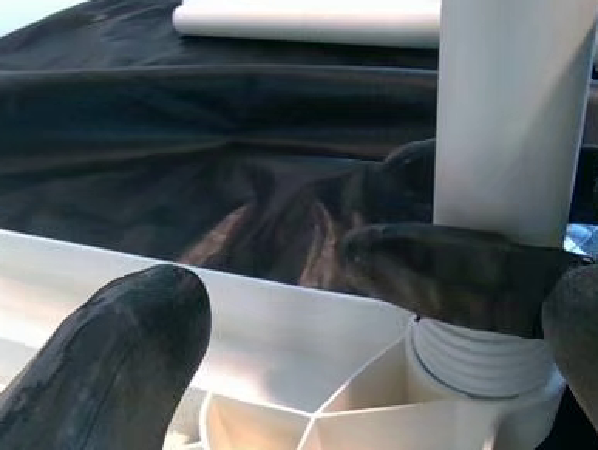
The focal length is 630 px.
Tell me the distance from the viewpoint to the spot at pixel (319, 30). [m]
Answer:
0.448
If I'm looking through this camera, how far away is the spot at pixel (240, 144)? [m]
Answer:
0.352
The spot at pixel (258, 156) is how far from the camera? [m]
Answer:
0.340
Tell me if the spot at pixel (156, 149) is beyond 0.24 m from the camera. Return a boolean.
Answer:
True
